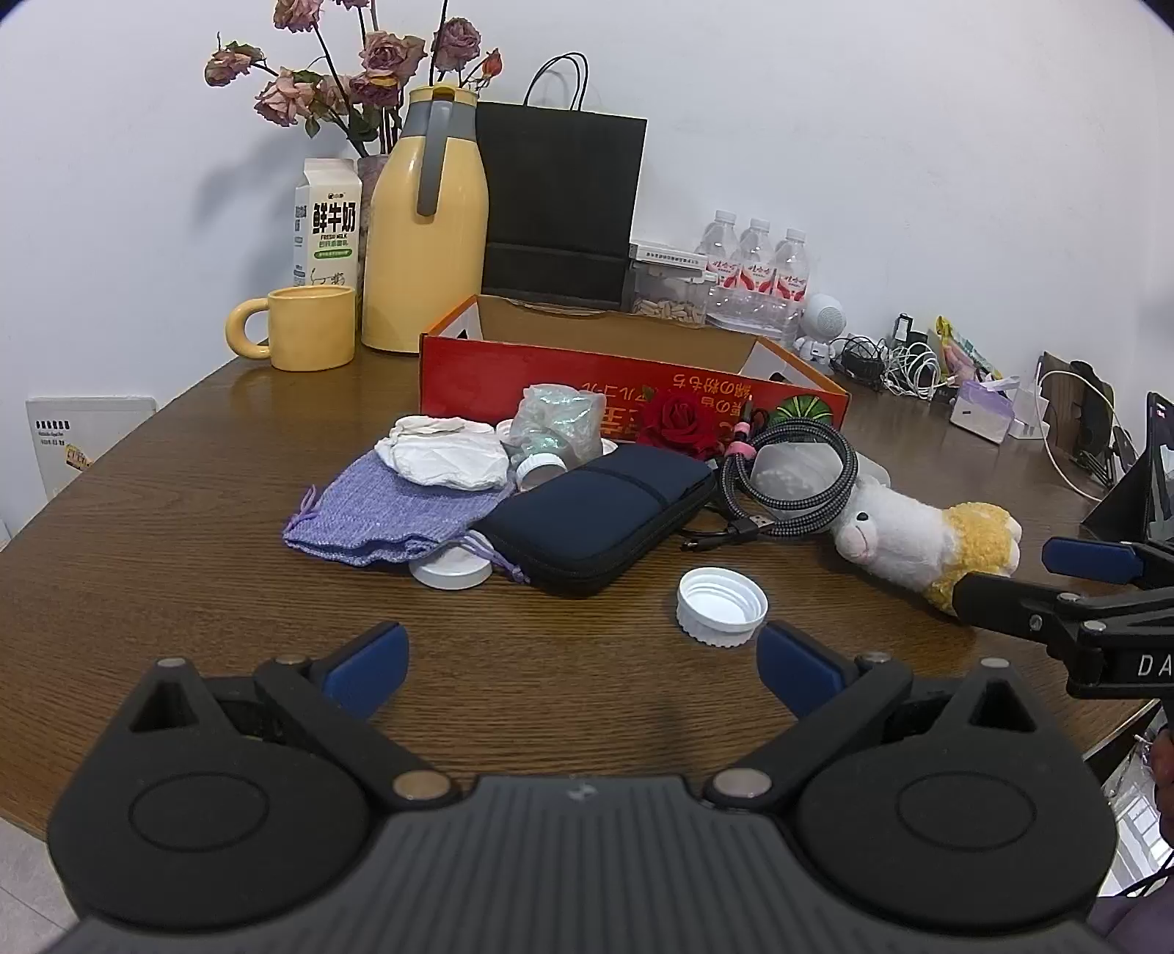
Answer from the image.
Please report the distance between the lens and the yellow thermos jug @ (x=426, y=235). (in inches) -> 20.3 inches.
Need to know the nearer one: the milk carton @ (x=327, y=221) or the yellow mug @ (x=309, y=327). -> The yellow mug.
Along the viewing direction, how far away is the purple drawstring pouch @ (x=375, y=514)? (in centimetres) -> 26.0 centimetres.
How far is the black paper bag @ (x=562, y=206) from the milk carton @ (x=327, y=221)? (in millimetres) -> 304 millimetres.
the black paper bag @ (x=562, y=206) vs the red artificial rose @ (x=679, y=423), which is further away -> The black paper bag.
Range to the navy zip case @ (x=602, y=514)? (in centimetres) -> 25.9 centimetres.
